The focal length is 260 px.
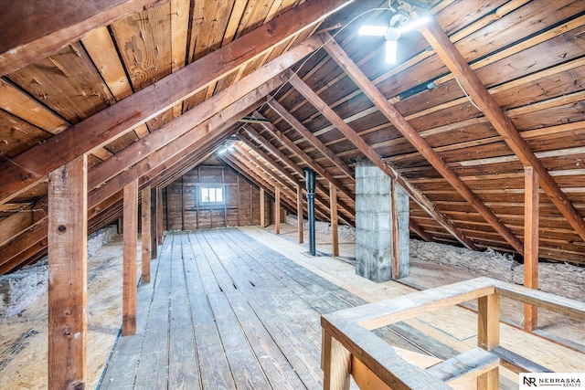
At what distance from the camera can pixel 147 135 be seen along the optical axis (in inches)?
72.6

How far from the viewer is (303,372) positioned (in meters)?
1.95

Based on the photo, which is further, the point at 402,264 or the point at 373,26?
the point at 402,264

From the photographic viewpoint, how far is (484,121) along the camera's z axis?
2285 millimetres

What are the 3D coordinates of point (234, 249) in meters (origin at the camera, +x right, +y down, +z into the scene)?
(-1.43, 1.35, 6.35)

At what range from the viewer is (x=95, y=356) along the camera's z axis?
2152 millimetres

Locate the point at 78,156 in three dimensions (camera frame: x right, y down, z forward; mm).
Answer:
(-851, -152, 1023)

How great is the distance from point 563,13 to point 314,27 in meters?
1.53

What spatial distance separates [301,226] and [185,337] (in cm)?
462

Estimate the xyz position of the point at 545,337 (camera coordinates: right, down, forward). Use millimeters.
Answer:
(2364, 1334, 2412)

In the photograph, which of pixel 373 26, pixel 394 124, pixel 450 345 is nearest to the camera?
pixel 373 26

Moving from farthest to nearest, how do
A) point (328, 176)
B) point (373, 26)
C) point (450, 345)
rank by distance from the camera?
1. point (328, 176)
2. point (450, 345)
3. point (373, 26)

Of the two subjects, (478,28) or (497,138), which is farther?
(497,138)

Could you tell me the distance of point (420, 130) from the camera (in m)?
2.82

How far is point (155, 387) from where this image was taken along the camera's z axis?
181cm

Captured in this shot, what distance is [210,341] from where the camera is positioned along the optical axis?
2.38m

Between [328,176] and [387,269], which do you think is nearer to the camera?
[387,269]

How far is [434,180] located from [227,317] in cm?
311

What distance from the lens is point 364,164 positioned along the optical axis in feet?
13.1

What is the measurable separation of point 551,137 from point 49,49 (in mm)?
3069

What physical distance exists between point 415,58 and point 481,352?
213 cm

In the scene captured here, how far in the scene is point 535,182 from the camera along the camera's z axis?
2348 millimetres

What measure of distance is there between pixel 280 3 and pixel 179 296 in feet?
11.5
